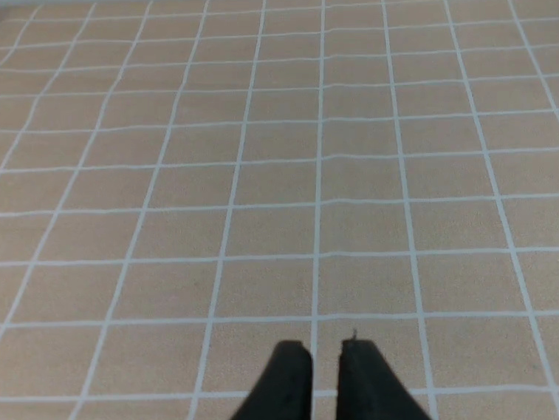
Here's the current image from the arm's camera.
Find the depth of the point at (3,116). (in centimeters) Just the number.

42.7

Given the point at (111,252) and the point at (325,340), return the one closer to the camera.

point at (325,340)

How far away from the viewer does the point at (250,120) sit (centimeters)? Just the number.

40.2

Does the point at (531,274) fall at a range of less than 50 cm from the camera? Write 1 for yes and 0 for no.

1

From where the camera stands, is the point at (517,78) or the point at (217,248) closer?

point at (217,248)

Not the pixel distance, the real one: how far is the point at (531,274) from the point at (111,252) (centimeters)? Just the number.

19.7

